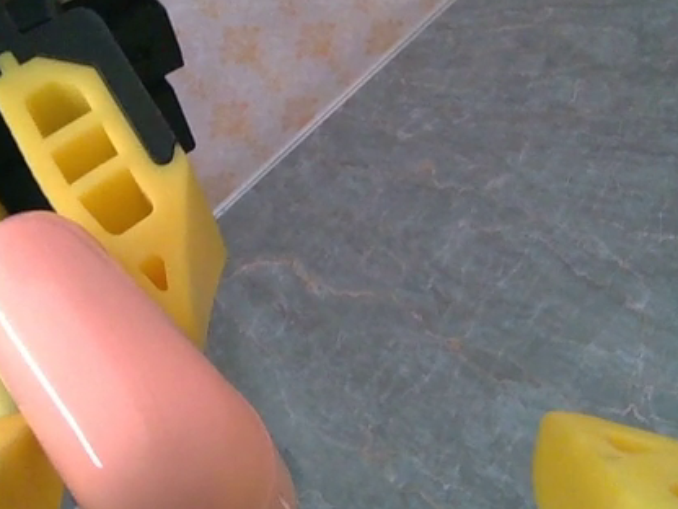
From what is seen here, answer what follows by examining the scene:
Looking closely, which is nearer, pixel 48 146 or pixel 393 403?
pixel 48 146

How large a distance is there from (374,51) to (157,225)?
0.73 m

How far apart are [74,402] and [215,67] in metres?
0.69

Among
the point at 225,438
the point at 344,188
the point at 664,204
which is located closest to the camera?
the point at 225,438

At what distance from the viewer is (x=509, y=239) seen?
496 millimetres

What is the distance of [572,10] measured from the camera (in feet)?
1.93

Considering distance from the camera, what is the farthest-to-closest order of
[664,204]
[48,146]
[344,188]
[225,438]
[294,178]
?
1. [294,178]
2. [344,188]
3. [664,204]
4. [48,146]
5. [225,438]

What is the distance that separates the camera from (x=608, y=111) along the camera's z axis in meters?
0.51

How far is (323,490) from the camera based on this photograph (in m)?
0.47

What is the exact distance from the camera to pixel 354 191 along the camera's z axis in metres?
0.62

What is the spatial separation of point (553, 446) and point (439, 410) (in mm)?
373

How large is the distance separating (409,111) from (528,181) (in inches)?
6.77

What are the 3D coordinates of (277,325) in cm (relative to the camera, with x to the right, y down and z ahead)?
(-5.6, 6.3, 58.2)

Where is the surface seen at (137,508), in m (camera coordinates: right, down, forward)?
(-0.023, 0.029, 0.074)

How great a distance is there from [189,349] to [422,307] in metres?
0.43

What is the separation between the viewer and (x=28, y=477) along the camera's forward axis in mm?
82

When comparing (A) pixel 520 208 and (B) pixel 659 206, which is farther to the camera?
(A) pixel 520 208

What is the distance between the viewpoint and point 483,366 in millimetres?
453

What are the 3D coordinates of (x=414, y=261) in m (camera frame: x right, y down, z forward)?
(0.062, 0.005, 0.534)

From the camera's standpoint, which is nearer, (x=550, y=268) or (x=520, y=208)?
(x=550, y=268)

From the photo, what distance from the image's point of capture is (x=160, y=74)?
0.17 metres

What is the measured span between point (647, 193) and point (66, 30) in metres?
0.43

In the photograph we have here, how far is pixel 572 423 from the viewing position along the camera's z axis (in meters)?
0.09
